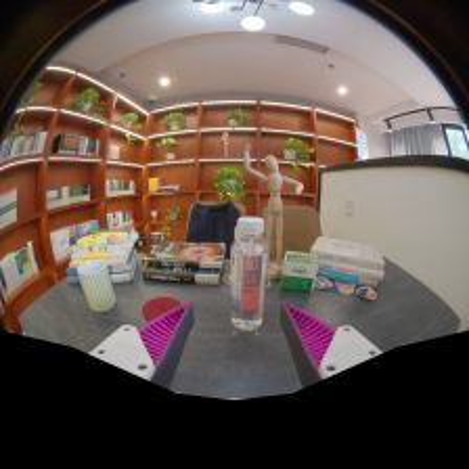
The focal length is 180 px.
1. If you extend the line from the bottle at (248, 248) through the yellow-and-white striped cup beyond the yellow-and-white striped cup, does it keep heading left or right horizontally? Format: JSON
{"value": "left"}
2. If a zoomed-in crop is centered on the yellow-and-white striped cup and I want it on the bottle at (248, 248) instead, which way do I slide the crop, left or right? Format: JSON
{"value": "right"}
